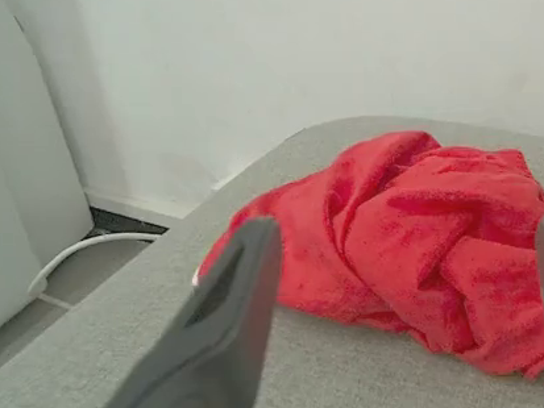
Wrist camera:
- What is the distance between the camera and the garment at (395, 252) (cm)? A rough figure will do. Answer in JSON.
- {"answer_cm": 27}
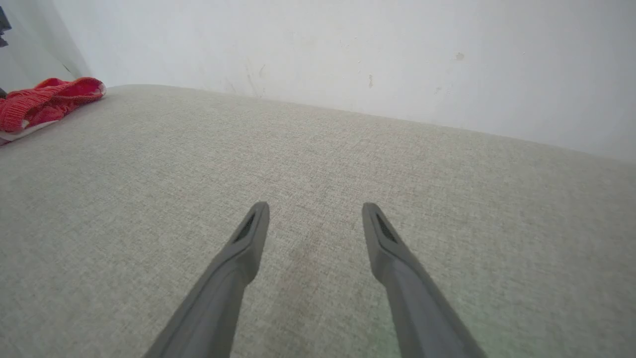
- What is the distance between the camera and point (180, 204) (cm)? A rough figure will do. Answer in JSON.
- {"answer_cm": 15}
